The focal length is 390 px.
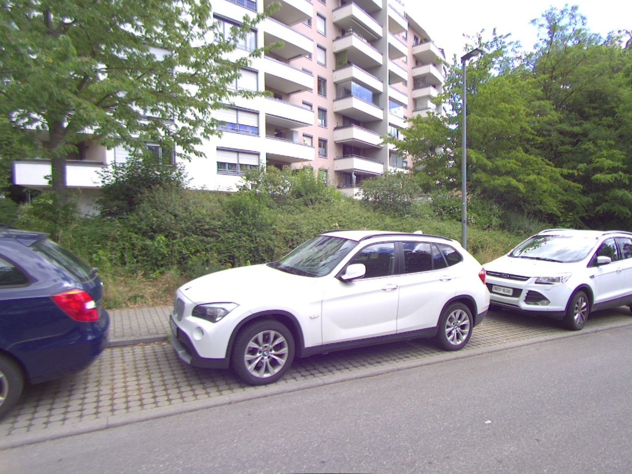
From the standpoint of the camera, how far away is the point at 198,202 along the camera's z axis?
8816mm

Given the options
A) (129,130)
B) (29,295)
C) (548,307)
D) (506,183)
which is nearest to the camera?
(29,295)

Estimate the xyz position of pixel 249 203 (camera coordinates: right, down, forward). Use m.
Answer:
(-1.51, -0.74, 8.96)

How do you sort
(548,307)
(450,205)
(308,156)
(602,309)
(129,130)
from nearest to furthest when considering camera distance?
1. (548,307)
2. (129,130)
3. (602,309)
4. (450,205)
5. (308,156)

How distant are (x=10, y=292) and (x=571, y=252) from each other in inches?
402

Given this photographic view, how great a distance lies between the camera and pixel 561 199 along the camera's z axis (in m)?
16.9

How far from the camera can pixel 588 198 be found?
657 inches

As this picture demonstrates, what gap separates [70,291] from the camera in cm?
347

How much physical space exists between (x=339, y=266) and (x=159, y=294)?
434 cm

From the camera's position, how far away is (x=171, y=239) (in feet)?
26.5

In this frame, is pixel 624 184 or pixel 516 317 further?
pixel 624 184

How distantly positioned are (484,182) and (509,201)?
3.89 metres

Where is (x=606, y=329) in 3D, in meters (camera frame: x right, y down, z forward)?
(5.06, 1.55, 6.56)

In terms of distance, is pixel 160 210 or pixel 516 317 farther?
pixel 160 210

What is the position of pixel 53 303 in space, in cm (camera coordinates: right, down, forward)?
(-216, 53, 330)

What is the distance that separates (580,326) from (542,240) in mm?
2270

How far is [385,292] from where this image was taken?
15.2 ft

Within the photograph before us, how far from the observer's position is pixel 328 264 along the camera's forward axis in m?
4.43

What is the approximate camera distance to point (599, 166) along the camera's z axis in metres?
16.8

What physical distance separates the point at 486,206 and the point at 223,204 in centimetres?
978

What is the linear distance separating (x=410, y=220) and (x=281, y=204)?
411 cm

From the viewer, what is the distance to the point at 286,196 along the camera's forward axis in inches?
425

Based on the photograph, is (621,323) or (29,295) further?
(621,323)
